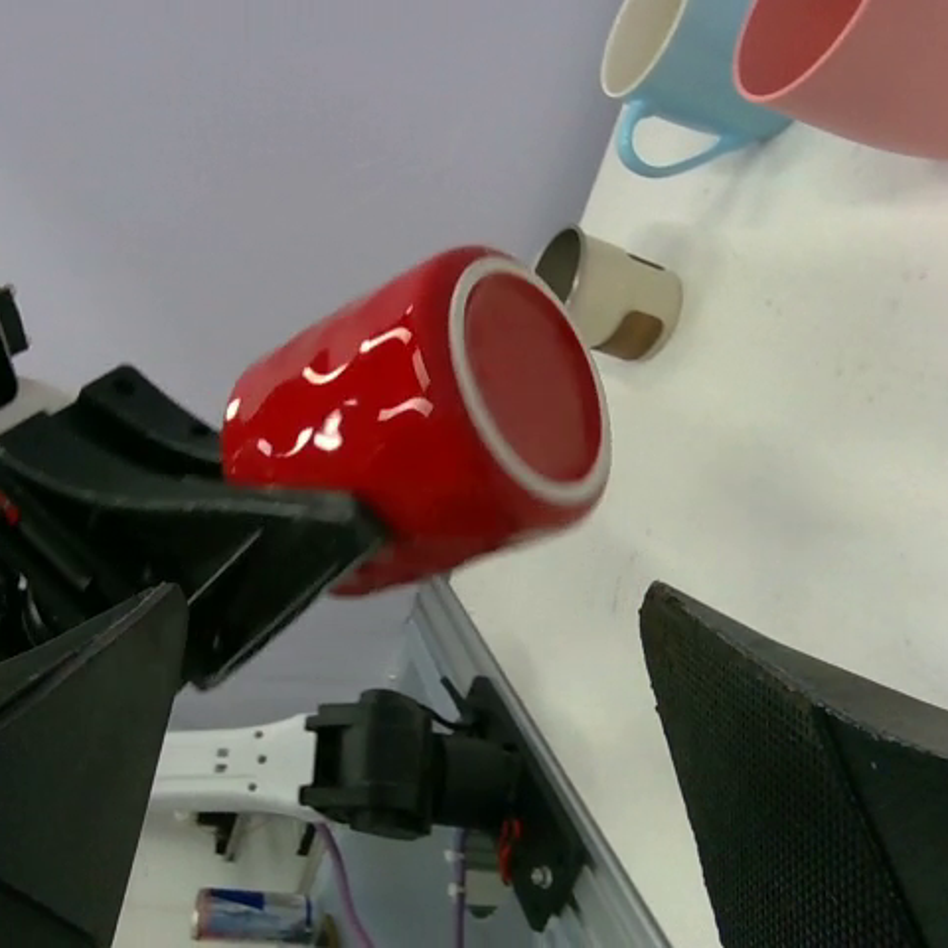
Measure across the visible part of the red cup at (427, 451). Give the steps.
Actual span ≈ 7.8 cm
Opposite edges: (348, 305), (482, 553)
Span in pixels = √((482 − 348)² + (553 − 305)²) = 282 px
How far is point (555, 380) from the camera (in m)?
0.220
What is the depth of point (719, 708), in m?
0.107
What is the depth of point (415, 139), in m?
0.680
